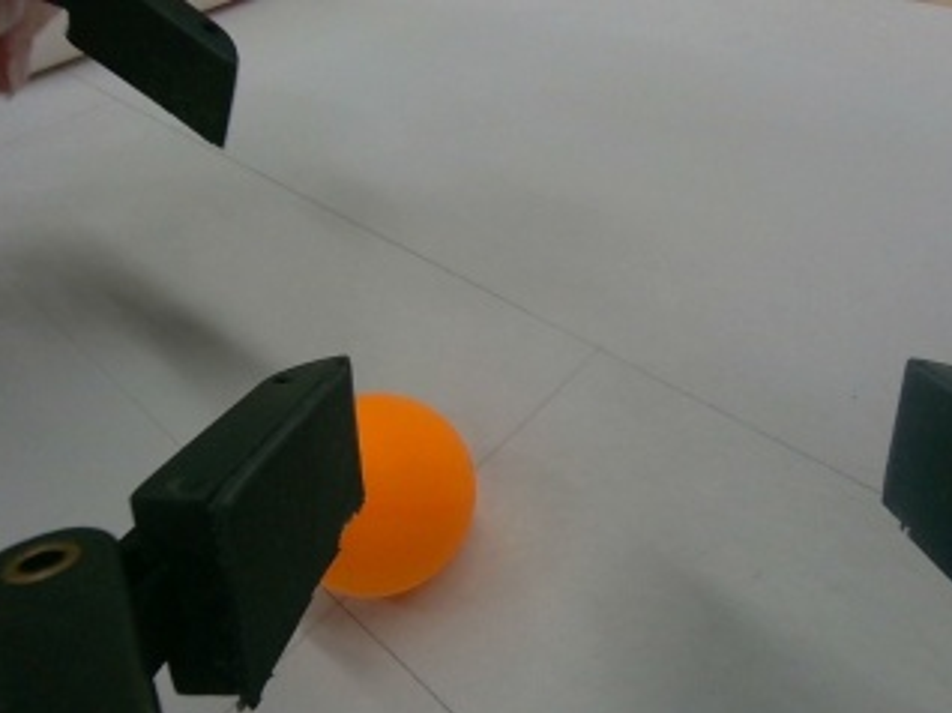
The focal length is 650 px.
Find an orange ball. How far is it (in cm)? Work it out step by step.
Location: (402, 540)
Edges: (389, 593), (424, 404)
Apparent size = √((424 − 389)² + (593 − 404)²) = 192 px
Actual size ≈ 3.6 cm
Depth = focal length × actual size ÷ apparent size = 650 × 3.6 ÷ 192 = 12.2 cm
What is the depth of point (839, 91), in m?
0.278
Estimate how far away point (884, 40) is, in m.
0.310
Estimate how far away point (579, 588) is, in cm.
13.7
